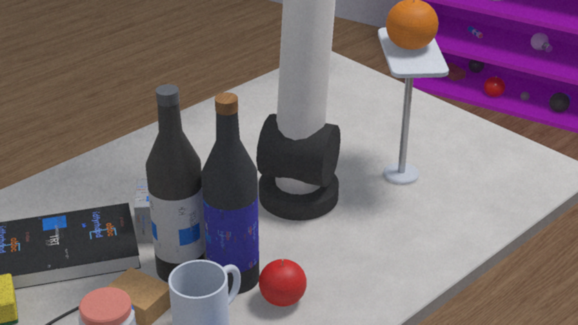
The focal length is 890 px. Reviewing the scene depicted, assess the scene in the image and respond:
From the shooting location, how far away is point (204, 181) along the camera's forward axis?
3.885 ft

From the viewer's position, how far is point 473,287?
223.9 centimetres

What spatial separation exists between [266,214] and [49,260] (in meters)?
0.346

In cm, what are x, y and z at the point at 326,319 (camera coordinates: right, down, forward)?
(5.2, 21.8, 123.0)

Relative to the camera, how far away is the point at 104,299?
1113 mm

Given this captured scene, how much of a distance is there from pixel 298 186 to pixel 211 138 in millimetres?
277

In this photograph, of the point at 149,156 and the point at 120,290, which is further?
the point at 149,156

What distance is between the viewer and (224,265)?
4.078 feet

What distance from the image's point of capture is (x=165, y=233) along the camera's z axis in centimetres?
124.1

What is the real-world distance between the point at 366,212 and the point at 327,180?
0.088 meters

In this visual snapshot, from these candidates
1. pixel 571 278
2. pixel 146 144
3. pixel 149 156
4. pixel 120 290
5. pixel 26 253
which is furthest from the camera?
pixel 571 278

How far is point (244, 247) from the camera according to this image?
48.46 inches

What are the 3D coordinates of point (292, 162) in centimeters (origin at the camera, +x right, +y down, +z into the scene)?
(0.5, 0.1, 137.4)

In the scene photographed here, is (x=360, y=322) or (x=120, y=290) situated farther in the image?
(x=360, y=322)

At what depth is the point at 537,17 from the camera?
9.103ft

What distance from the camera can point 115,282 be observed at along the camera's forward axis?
1241 millimetres

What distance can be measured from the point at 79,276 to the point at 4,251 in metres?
0.120

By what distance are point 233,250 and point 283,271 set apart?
75mm

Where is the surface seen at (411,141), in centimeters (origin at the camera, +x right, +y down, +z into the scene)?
(22.4, -3.8, 161.9)

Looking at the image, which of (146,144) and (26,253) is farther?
(146,144)

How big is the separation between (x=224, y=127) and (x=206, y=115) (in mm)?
556

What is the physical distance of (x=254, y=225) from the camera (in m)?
1.227

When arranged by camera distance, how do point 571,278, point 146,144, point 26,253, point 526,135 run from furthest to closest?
point 526,135 → point 571,278 → point 146,144 → point 26,253
